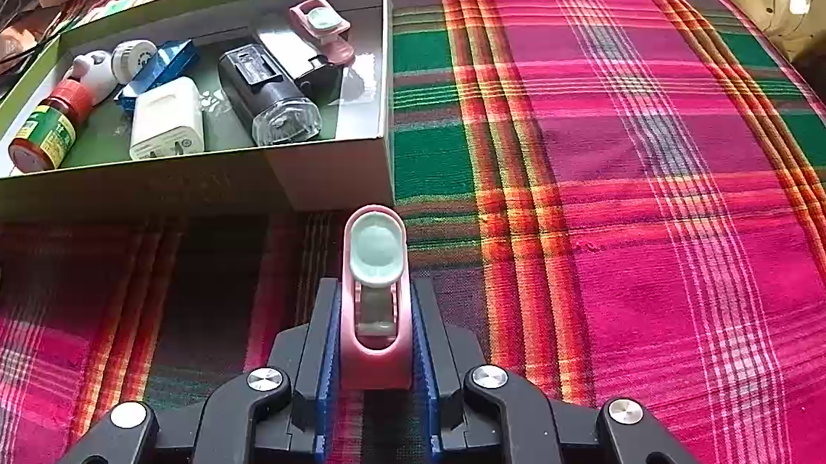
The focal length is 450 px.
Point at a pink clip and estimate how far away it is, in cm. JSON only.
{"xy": [374, 275], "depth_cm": 11.5}
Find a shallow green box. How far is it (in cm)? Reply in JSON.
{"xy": [342, 170], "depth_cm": 14.5}
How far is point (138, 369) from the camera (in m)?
0.132
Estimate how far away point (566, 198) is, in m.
0.149
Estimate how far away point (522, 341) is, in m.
0.121
